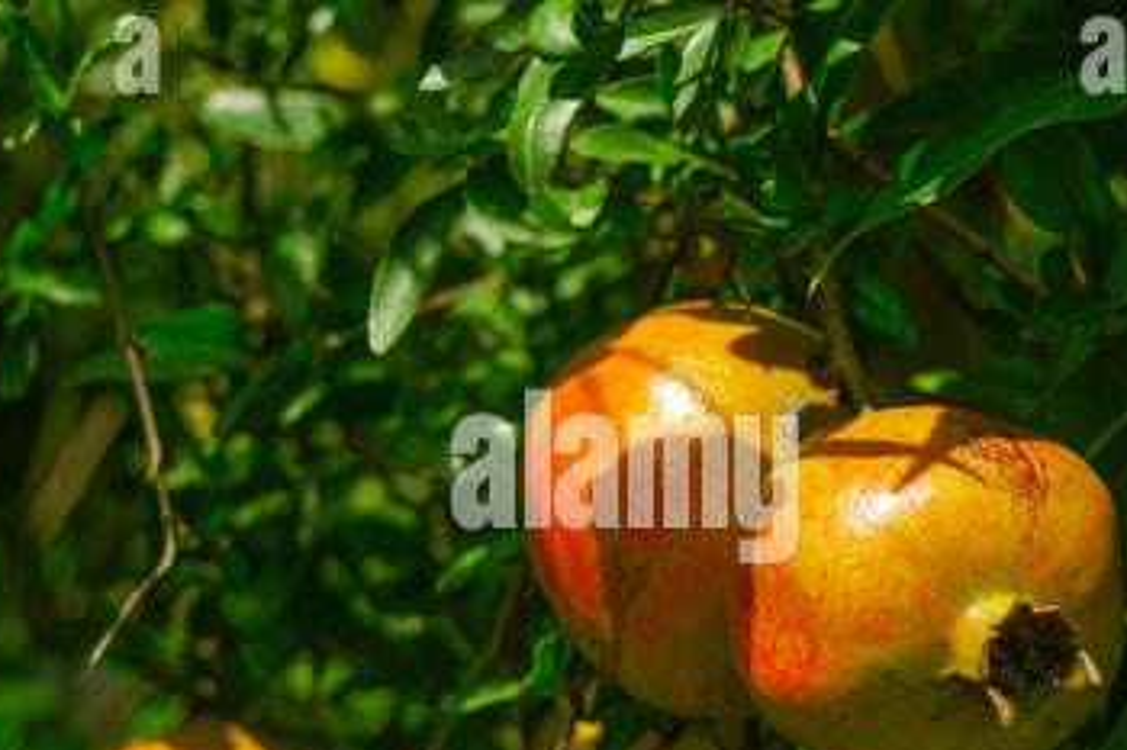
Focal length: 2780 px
(1) will need to grip the pomegranate calyx seen at x=1032, y=661, how wide is it
A rough figure will do.
Solution: For the pomegranate calyx seen at x=1032, y=661, the width is 2cm.
(2) Give the true size of the red and yellow pomegranate seen at x=658, y=561 along its longest axis. A rough figure will do.
Solution: The maximum extent of the red and yellow pomegranate seen at x=658, y=561 is roughly 8cm.
(3) How far does the camera sit from the twig seen at x=146, y=429? A rough figure will do.
Solution: The estimated depth of the twig seen at x=146, y=429 from the camera is 69cm.
